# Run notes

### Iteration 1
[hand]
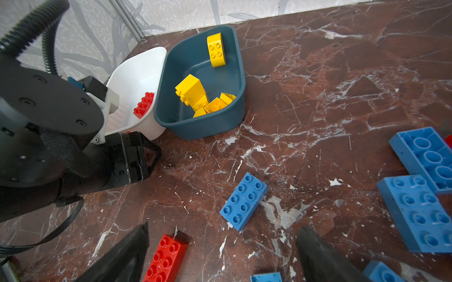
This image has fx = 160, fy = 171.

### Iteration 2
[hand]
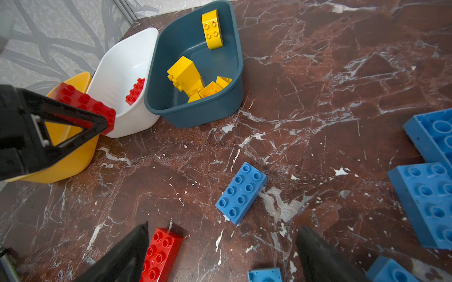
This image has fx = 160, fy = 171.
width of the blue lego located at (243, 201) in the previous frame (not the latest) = 34 mm.
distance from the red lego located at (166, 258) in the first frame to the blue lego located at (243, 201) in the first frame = 117 mm.
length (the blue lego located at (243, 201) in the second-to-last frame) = 62 mm.
